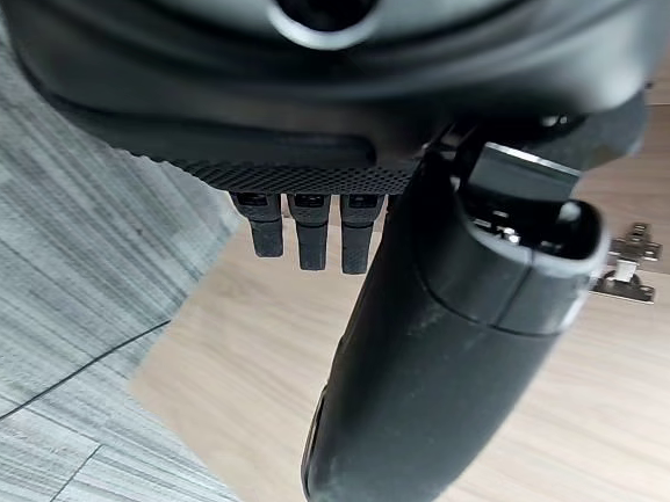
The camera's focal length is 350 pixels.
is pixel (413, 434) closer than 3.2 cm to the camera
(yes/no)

no

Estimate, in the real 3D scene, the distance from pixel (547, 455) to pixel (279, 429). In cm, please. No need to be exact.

30 cm

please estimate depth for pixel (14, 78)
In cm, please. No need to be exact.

52 cm

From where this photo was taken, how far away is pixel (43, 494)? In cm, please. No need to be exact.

67 cm

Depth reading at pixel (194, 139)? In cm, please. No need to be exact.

6 cm

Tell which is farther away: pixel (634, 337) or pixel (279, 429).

pixel (279, 429)

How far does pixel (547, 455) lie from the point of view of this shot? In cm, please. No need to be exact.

32 cm

